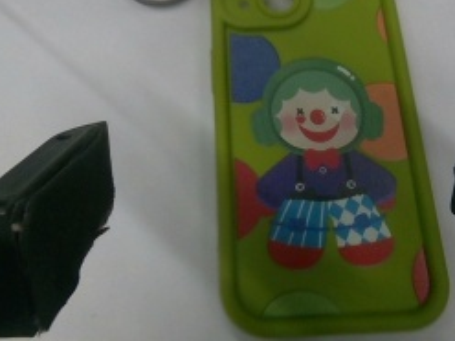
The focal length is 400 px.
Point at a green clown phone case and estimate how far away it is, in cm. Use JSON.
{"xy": [332, 257], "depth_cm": 13.4}
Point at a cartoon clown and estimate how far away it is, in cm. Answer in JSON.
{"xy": [327, 189], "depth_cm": 14.0}
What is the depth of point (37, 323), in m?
0.06
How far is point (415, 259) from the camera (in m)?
0.13
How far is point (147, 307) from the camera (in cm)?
13.9
